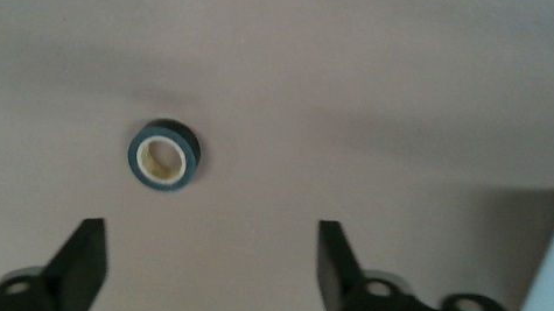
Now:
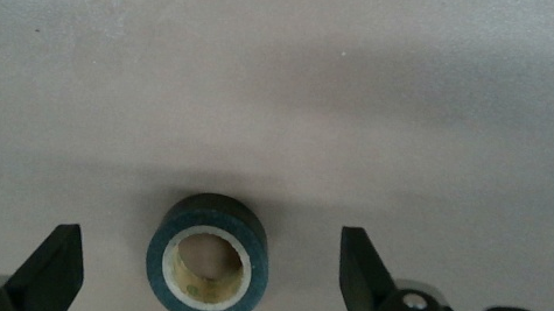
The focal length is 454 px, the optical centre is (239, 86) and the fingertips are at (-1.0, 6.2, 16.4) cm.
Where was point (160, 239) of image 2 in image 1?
[135, 141]
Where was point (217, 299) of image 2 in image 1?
[168, 178]
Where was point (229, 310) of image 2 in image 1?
[174, 184]
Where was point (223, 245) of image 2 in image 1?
[174, 148]
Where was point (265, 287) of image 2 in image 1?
[193, 171]
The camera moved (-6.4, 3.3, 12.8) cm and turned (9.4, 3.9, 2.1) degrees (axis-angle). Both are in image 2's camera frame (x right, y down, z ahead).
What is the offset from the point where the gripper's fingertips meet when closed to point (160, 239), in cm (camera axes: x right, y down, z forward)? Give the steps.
Match in image 1: (135, 141)
Lens distortion: small
Without the rotation = (135, 141) rotated by (-9.4, -3.9, -2.1) degrees = (101, 225)
Parallax in x = 101 - 160 = -59 px
Pixels from centre = 101 - 239 = -138 px
Depth = (focal length × move right - pixels from centre × move ahead) / parallax = (454 × (-6.4) - (-138) × 12.8) / (-59) = (-2905.6 - (-1766.4)) / (-59) = -1139.2 / (-59) = 19.3 cm
Right of the camera = (x - centre x) × depth / focal length = (160 - 239) × 19.3 / 454 = -3.4 cm
Down from the camera = (y - centre y) × depth / focal length = (239 - 86) × 19.3 / 454 = 6.5 cm
From the fingertips = (right, down, depth) - fingertips = (-3.4, 6.5, 19.3) - (-1.0, 6.2, 16.4) = (-2.4, 0.3, 2.9) cm
Between the fingers? no
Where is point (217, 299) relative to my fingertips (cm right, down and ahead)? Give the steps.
Match in image 1: (168, 178)
Lens distortion: small
Without the rotation = (168, 178) rotated by (-9.4, -3.9, -2.1) degrees = (137, 264)
Parallax in x = 137 - 217 = -80 px
Pixels from centre = 137 - 239 = -102 px
Depth = (focal length × move right - pixels from centre × move ahead) / parallax = (454 × (-6.4) - (-102) × 12.8) / (-80) = (-2905.6 - (-1305.6)) / (-80) = -1600 / (-80) = 20.0 cm
Right of the camera = (x - centre x) × depth / focal length = (217 - 239) × 20.0 / 454 = -1.0 cm
Down from the camera = (y - centre y) × depth / focal length = (299 - 86) × 20.0 / 454 = 9.4 cm
From the fingertips = (right, down, depth) - fingertips = (-1.0, 9.4, 20.0) - (-1.0, 6.2, 16.4) = (0.0, 3.2, 3.6) cm
Between the fingers? no
